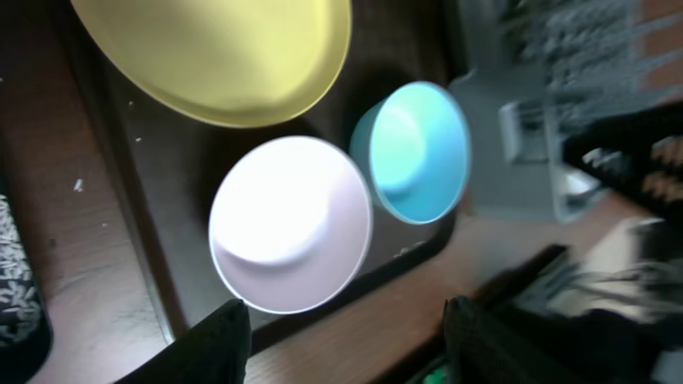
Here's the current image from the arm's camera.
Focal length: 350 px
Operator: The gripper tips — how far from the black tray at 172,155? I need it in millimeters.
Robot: 185 mm, roughly.
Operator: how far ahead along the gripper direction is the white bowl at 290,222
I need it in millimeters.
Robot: Around 168 mm forward.
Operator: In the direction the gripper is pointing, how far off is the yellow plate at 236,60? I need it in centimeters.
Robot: Approximately 19 cm.
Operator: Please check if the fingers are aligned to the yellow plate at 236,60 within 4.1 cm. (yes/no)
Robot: no
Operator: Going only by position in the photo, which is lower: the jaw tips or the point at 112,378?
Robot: In the photo, the point at 112,378 appears lower than the jaw tips.
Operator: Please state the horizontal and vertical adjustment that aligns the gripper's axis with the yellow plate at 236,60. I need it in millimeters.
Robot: It's 77 mm left and 48 mm up in the gripper's frame.
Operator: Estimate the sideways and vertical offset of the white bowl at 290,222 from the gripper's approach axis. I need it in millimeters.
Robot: To center the white bowl at 290,222 on the tool axis, the gripper moves 42 mm left and 72 mm down.
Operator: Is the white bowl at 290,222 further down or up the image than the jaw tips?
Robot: In the image, the white bowl at 290,222 appears further up.
